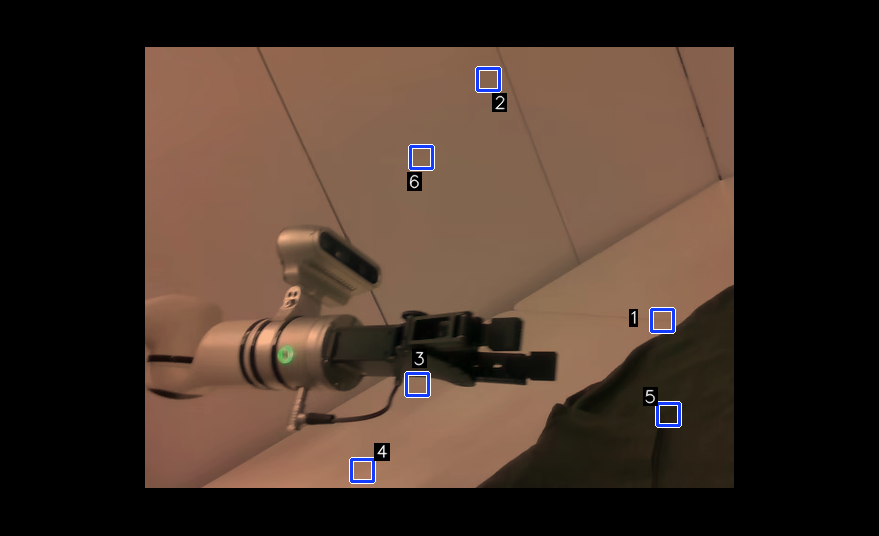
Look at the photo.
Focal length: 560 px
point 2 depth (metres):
0.98
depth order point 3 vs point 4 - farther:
point 3
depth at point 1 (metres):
0.64
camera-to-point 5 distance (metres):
0.44
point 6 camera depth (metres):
0.94
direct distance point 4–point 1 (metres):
0.37
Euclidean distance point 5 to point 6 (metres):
0.62
